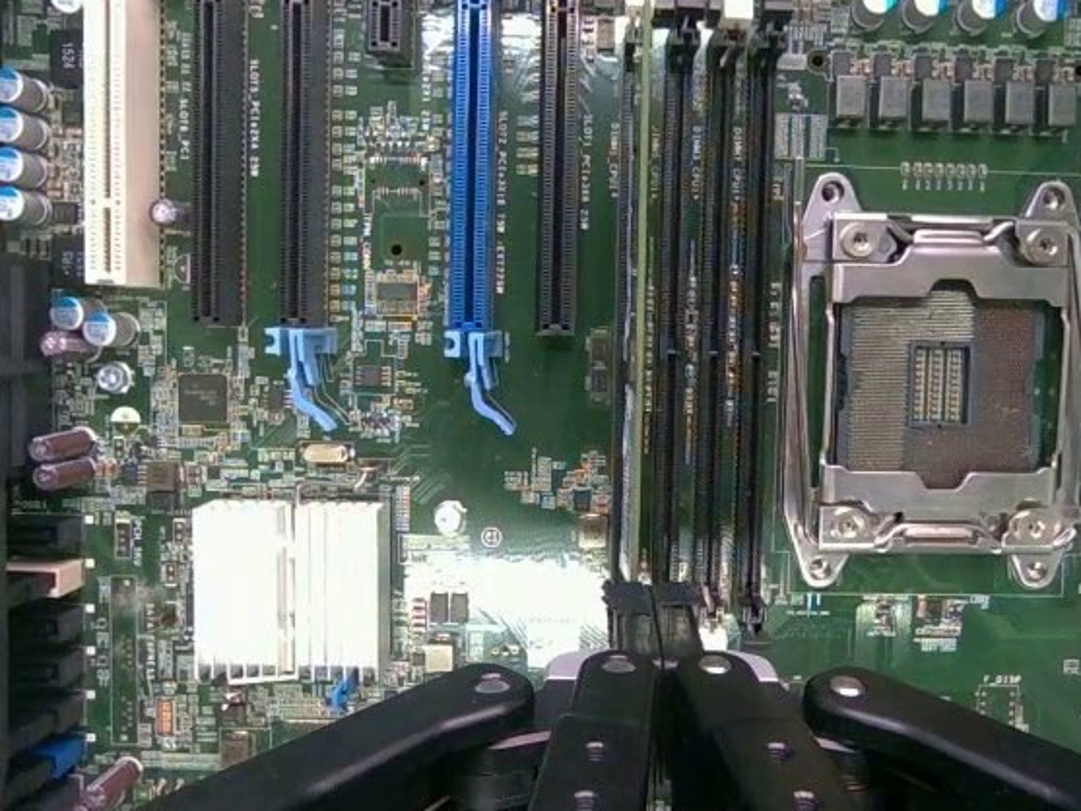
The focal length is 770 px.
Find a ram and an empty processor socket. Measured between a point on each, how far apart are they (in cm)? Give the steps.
Ram: pixel (639, 284), depth ≈ 18.4 cm
Empty processor socket: pixel (946, 404), depth ≈ 19.0 cm
Offset in the image plane ≈ 8.2 cm
Depth offset = 19.0 − 18.4 = 0.6 cm
Straight-line distance = √(offset in the image plane² + depth offset²) = √(8.2² + 0.6²) = 8.2 cm
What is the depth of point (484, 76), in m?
0.181
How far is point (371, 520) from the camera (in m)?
0.182
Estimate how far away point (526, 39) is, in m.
0.187
